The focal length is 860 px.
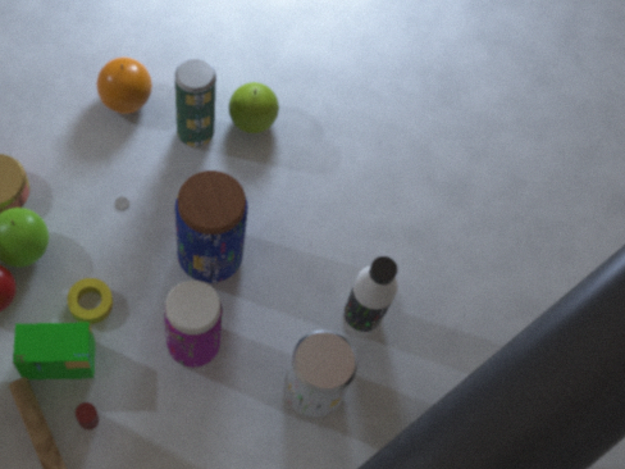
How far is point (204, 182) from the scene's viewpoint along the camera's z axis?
1006 millimetres

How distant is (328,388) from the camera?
95.1 centimetres

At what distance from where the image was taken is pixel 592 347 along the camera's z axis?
484 millimetres

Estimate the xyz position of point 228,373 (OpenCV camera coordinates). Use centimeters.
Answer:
(-10.4, 17.2, 105.8)

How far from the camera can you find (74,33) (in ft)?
4.156

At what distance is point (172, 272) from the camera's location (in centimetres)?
111.0

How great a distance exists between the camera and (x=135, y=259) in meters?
1.112

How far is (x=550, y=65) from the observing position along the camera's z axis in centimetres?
133.5

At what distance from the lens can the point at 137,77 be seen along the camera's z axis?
1.164 m

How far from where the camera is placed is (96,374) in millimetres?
1035
